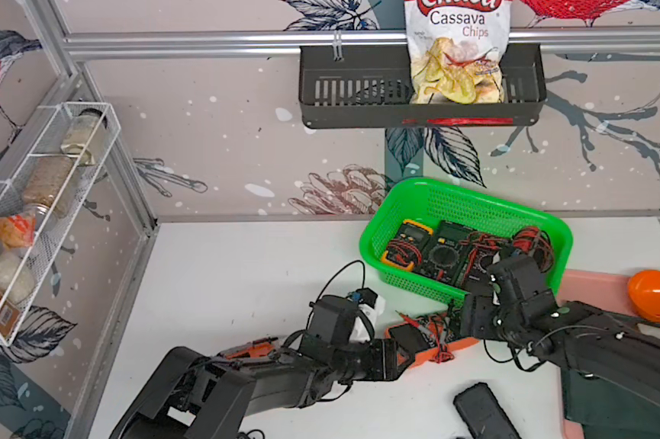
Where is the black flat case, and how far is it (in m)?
(489, 423), 0.887 m
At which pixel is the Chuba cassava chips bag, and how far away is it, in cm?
(459, 49), 85.1 cm
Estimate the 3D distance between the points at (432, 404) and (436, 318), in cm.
15.5
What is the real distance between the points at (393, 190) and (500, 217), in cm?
22.9
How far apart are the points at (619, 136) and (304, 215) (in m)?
0.700
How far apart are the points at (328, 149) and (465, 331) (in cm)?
51.5
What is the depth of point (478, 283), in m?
1.069
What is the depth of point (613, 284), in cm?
110.9
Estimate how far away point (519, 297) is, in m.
0.723
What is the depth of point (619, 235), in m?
1.203
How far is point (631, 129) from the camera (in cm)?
114.6
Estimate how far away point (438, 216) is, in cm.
120.4
